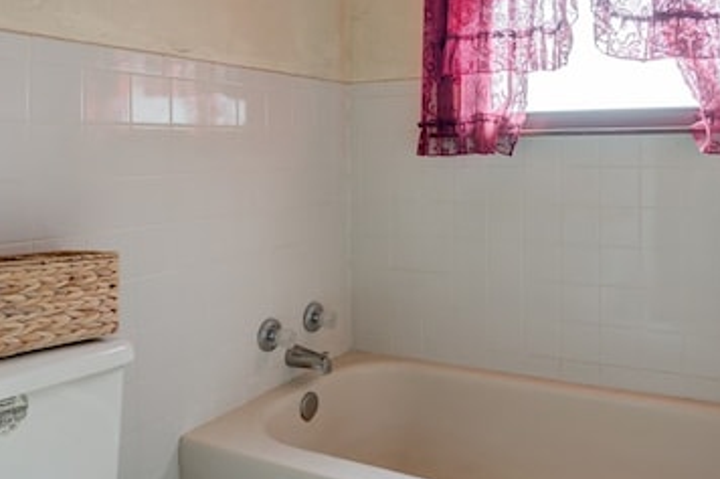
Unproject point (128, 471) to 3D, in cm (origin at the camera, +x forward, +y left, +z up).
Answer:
(156, 50, -50)

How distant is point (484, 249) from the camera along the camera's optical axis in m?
2.00

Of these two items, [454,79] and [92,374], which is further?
[454,79]

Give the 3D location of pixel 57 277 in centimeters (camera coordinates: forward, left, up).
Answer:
(119, 51, -6)

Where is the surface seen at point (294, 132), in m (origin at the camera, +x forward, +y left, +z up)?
(1.96, 0.19, 0.33)

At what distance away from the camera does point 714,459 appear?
5.44 feet

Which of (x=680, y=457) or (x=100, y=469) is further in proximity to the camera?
(x=680, y=457)

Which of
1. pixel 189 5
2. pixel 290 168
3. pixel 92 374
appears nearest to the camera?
pixel 92 374

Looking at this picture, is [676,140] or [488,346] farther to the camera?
[488,346]

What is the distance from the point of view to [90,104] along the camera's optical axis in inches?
55.9

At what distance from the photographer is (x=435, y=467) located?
2054 mm

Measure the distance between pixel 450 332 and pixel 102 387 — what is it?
1.13 metres

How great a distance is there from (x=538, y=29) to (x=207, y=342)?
1.22 meters

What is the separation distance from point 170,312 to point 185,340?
0.09m

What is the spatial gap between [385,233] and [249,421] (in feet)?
2.42

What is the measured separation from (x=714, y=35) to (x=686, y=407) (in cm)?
98

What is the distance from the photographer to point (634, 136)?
1.71 metres

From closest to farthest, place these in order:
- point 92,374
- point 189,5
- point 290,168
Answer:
1. point 92,374
2. point 189,5
3. point 290,168

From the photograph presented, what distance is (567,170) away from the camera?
1.83m

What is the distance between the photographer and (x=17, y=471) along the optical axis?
1.15 meters

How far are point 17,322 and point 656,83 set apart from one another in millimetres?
1581

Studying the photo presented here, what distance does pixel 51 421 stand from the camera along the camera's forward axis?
46.8 inches

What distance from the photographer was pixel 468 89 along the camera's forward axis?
1.85 m
